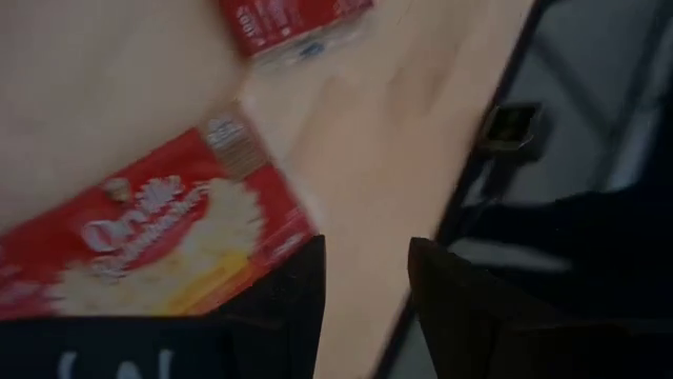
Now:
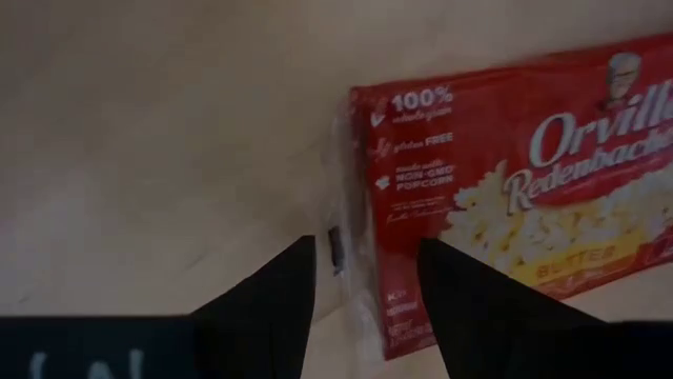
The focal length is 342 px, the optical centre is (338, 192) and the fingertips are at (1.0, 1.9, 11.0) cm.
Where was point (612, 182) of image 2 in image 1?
[178, 235]
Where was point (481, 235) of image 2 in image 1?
[94, 305]
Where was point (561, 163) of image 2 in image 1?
[126, 242]
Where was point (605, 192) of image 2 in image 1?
[179, 242]
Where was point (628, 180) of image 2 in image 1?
[187, 230]
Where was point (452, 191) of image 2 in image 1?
[46, 292]
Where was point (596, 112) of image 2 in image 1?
[118, 211]
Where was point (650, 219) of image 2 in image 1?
[233, 242]
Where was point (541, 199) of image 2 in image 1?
[133, 265]
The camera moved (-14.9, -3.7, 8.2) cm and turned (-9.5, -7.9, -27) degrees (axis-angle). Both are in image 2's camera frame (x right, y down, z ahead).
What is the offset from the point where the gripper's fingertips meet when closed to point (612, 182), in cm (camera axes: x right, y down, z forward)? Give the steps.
Same point in image 1: (178, 235)
Lens distortion: small
Without the rotation = (178, 235) rotated by (9.5, 7.9, 27) degrees = (240, 116)
Disparity in x = 240 - 612 = -372 px
Pixels from centre = 240 - 338 = -98 px
Depth = (focal length × move right - pixels from centre × move ahead) / disparity = (342 × (-14.9) - (-98) × 8.2) / (-372) = (-5095.8 - (-803.6)) / (-372) = -4292.2 / (-372) = 11.5 cm
Right of the camera = (x - centre x) × depth / focal length = (612 - 338) × 11.5 / 342 = 9.2 cm
Down from the camera = (y - centre y) × depth / focal length = (182 - 192) × 11.5 / 342 = -0.3 cm
From the fingertips = (right, down, depth) - fingertips = (9.2, -0.3, 11.5) - (1.0, 1.9, 11.0) = (8.2, -2.2, 0.5) cm
Between the fingers? no
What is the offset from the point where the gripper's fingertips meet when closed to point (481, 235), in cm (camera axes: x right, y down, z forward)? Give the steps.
Same point in image 1: (94, 305)
Lens distortion: small
Without the rotation = (94, 305) rotated by (9.5, 7.9, 27) degrees = (151, 141)
Disparity in x = 151 - 481 = -330 px
Pixels from centre = 151 - 338 = -187 px
Depth = (focal length × move right - pixels from centre × move ahead) / disparity = (342 × (-14.9) - (-187) × 8.2) / (-330) = (-5095.8 - (-1533.4)) / (-330) = -3562.4 / (-330) = 10.8 cm
Right of the camera = (x - centre x) × depth / focal length = (481 - 338) × 10.8 / 342 = 4.5 cm
Down from the camera = (y - centre y) × depth / focal length = (235 - 192) × 10.8 / 342 = 1.4 cm
From the fingertips = (right, down, depth) - fingertips = (4.5, 1.4, 10.8) - (1.0, 1.9, 11.0) = (3.5, -0.5, -0.2) cm
Between the fingers? maybe
